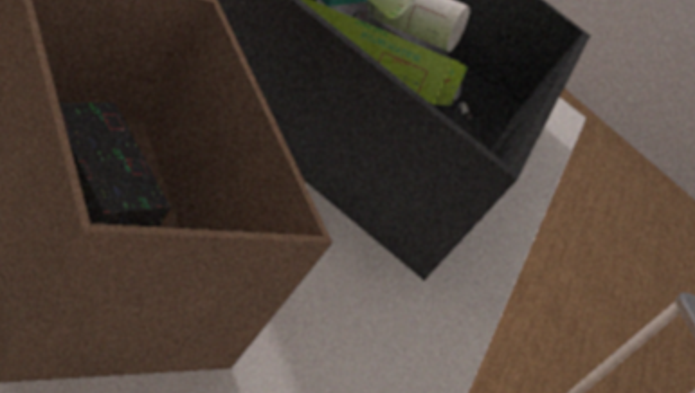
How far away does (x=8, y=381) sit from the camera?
631 mm

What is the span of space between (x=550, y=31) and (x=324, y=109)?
607 mm

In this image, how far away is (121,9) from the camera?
2.559 feet

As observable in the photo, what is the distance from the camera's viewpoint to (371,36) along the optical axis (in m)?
1.040

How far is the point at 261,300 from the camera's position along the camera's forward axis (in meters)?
0.686

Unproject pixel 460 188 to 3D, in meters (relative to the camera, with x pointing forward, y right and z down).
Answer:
(0.929, 0.119, -0.010)

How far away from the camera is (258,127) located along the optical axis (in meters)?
0.740

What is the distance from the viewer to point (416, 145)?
36.48 inches

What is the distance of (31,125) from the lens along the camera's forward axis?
0.619 m

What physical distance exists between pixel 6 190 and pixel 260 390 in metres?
0.272

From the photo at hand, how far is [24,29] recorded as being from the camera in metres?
0.651

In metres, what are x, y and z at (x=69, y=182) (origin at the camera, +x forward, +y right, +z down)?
(0.557, -0.180, -0.009)

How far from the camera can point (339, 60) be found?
91.9 centimetres

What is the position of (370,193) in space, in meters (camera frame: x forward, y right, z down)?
(0.973, 0.025, -0.004)
